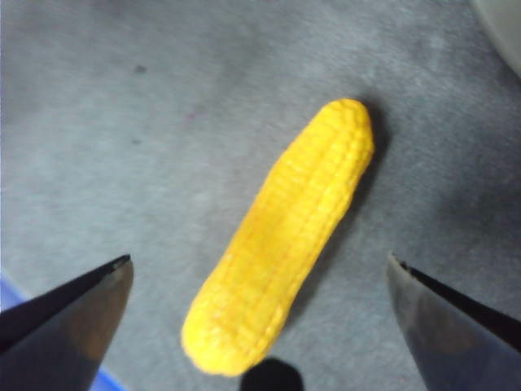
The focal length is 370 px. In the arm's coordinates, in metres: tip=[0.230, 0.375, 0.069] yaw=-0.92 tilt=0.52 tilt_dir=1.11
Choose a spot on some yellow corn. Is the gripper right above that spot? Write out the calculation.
Yellow corn: at (238, 314)
Going straight down, the gripper lands at: (279, 259)
Offset right in the image ≈ -0.018 m
Offset up in the image ≈ -0.023 m
Image right, in the arm's axes = (cos(yaw), sin(yaw)) = (cos(-0.92), sin(-0.92)) = (0.606, -0.796)
Image up, in the arm's axes = (-sin(yaw), cos(yaw)) = (0.796, 0.606)
Move = offset right * image right + offset up * image up = -0.018 * (0.606, -0.796) + (-0.023) * (0.796, 0.606) = (-0.029, 0.000) m
Target = tip + move = (0.230, 0.375) + (-0.029, 0.000) = (0.201, 0.375) m
Distance to move = sqrt((-0.029)^2 + 0.000^2) = 0.029 m
Lined up (within 0.02 m)? 0.029 >= 0.02, so no
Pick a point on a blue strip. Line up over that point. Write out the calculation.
Blue strip: at (11, 297)
Going straight down, the gripper lands at: (279, 259)
Offset right in the image ≈ -0.177 m
Offset up in the image ≈ -0.031 m
Image right, in the arm's axes = (cos(yaw), sin(yaw)) = (cos(-0.92), sin(-0.92)) = (0.606, -0.796)
Image up, in the arm's axes = (-sin(yaw), cos(yaw)) = (0.796, 0.606)
Move = offset right * image right + offset up * image up = -0.177 * (0.606, -0.796) + (-0.031) * (0.796, 0.606) = (-0.132, 0.122) m
Target = tip + move = (0.230, 0.375) + (-0.132, 0.122) = (0.098, 0.497) m
Distance to move = sqrt((-0.132)^2 + 0.122^2) = 0.180 m
Lined up already (within 0.02 m)? 0.180 >= 0.02, so no
